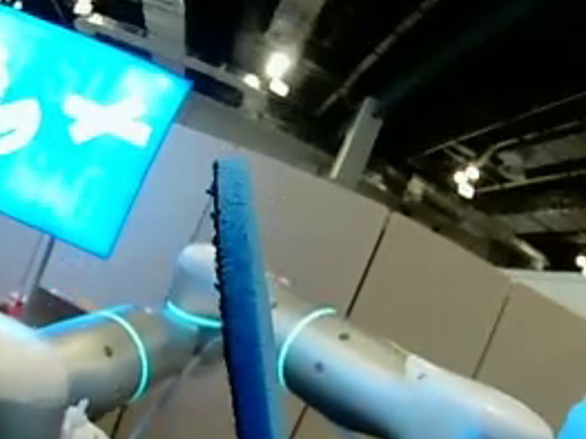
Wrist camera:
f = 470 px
Prompt: Quick check: how far is the spot at [513, 154] from the spot at [241, 128] (metres)?
Response: Roughly 4.48 metres.

Prompt: I'm trying to figure out if the spot at [553, 408] or the spot at [513, 154] is closer to the camera. Which?
Response: The spot at [553, 408].

Prompt: What's the distance to the spot at [551, 371] from the camera position (metres)?
Response: Roughly 2.29 metres.

Prompt: What's the distance between the spot at [551, 371] and the spot at [152, 215] (metres)?
Response: Roughly 2.32 metres.

Prompt: Can you tell how far the spot at [152, 215] is from the camera (metres)?
Response: Roughly 2.20 metres.

